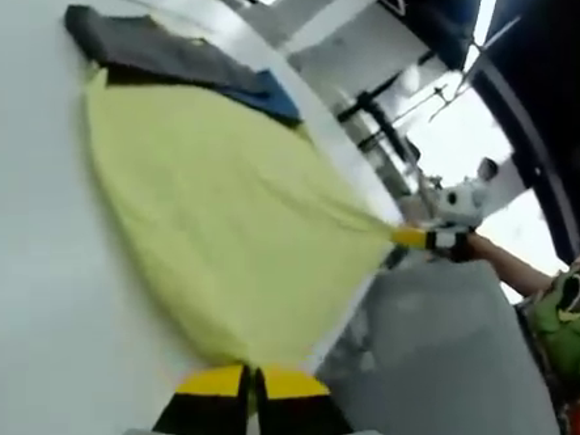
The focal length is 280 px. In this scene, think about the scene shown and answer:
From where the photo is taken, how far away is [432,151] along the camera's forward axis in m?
3.683

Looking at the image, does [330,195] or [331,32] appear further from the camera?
[331,32]

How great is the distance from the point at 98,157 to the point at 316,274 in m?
0.188

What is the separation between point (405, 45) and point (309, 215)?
5.172 m

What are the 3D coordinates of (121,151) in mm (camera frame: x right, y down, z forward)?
(-101, -43, 144)

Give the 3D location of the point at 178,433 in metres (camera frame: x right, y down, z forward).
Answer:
(-0.028, 0.057, 0.052)

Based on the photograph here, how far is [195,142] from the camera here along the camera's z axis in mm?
204

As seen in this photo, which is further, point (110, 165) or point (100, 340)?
point (110, 165)

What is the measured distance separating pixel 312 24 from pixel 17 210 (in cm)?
458.9

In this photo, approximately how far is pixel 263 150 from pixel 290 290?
154mm

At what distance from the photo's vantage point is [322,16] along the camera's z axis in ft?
11.316

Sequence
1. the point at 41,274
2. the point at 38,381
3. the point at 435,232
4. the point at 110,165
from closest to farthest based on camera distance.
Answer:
the point at 38,381 < the point at 41,274 < the point at 110,165 < the point at 435,232

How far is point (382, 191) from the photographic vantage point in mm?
742

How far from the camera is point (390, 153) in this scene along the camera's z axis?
2.195m

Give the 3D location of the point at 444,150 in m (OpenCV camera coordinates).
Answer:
(2.326, -1.044, 3.611)

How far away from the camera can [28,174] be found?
8.8 cm

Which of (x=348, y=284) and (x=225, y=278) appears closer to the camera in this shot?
(x=225, y=278)

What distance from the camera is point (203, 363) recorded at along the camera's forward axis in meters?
0.116

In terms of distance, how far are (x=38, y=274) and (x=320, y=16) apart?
4626 millimetres

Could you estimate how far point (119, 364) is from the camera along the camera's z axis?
0.277 feet

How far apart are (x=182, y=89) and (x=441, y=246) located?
0.397 meters

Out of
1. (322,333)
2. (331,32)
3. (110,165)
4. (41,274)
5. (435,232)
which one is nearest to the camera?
(41,274)

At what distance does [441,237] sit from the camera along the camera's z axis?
0.369 meters
